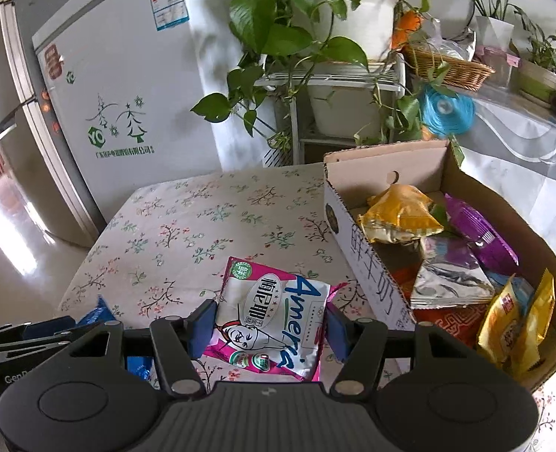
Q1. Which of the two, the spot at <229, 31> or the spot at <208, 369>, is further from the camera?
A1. It would be the spot at <229, 31>.

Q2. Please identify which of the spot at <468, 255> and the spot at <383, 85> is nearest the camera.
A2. The closer one is the spot at <468, 255>.

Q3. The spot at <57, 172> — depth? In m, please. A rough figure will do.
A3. Looks like 0.62 metres.

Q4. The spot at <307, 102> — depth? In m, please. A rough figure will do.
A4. The depth is 0.66 metres.

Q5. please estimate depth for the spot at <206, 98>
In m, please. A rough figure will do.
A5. About 0.36 metres.

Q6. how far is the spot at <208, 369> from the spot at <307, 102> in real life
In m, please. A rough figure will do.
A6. About 0.65 metres, straight-line.

